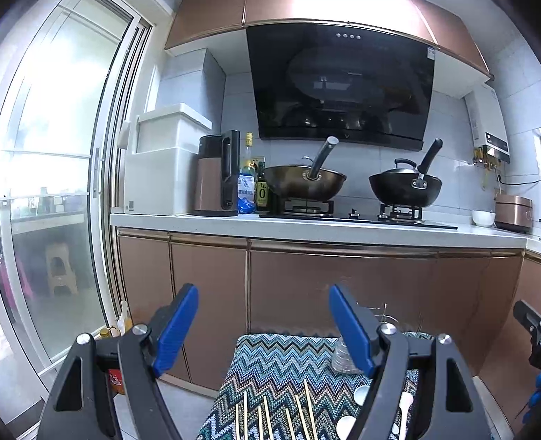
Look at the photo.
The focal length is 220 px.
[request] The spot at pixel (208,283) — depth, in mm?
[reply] 606 mm
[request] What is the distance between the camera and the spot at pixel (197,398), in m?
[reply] 0.659 m
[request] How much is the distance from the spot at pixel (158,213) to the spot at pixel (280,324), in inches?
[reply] 20.0 in
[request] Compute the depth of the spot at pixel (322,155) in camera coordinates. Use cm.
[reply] 54.3 cm
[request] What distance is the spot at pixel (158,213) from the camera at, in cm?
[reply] 61.4 cm
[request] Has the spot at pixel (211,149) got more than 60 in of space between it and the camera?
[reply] nope
